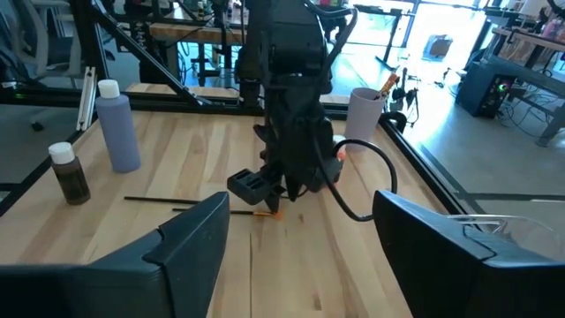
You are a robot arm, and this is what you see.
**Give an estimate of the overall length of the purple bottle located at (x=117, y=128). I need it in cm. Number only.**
16.5

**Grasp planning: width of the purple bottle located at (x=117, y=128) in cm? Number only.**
5.0

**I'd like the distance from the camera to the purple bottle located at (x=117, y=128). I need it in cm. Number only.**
47.2

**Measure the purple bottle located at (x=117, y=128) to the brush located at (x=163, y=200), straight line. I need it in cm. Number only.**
14.2

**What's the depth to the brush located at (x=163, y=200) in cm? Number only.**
47.1

